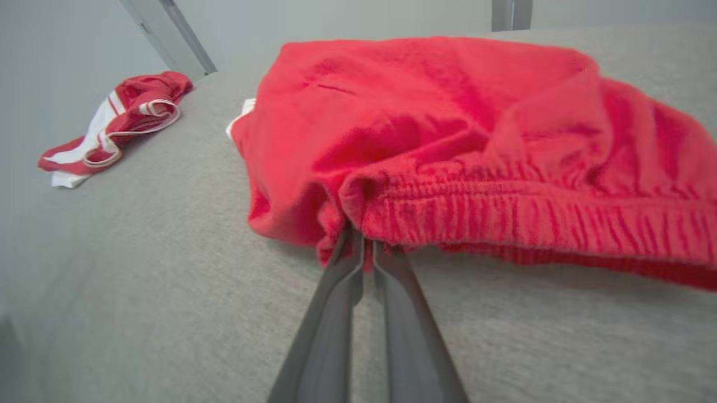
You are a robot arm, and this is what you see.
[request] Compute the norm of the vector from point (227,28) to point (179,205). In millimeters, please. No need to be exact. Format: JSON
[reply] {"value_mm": 838}
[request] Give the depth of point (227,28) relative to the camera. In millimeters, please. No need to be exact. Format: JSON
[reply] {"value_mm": 820}
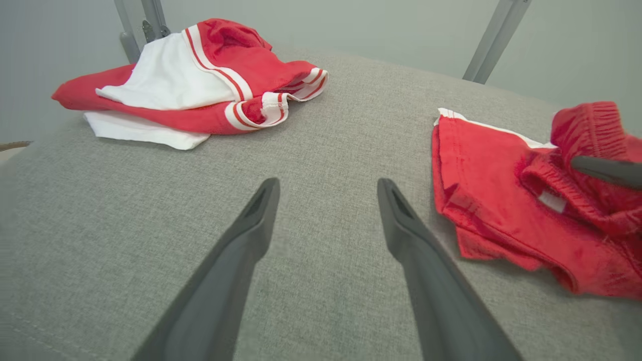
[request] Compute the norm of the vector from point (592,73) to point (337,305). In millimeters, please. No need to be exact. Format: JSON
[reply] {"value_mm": 890}
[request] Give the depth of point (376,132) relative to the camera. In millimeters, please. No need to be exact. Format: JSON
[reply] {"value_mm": 233}
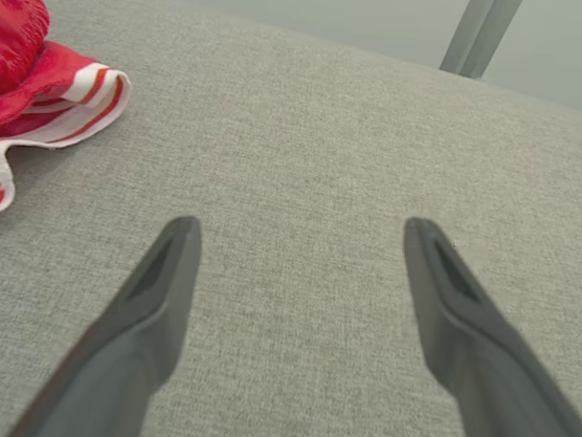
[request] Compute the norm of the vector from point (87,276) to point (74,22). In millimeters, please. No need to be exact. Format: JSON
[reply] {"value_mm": 194}
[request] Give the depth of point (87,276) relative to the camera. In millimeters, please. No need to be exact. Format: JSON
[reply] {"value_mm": 179}
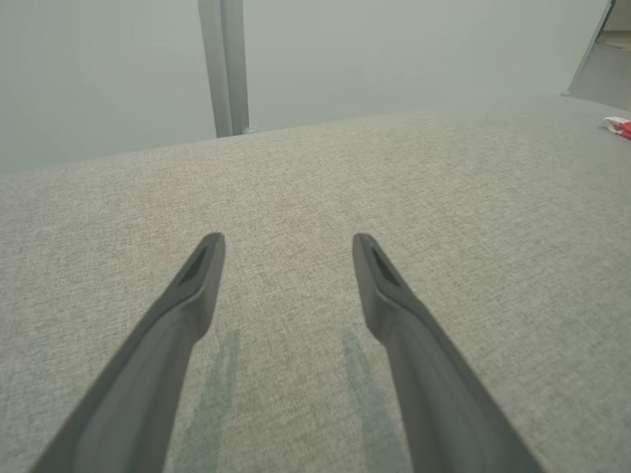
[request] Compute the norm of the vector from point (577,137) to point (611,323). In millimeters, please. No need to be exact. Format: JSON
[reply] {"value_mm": 255}
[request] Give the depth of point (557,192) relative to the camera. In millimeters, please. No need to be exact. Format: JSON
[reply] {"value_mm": 230}
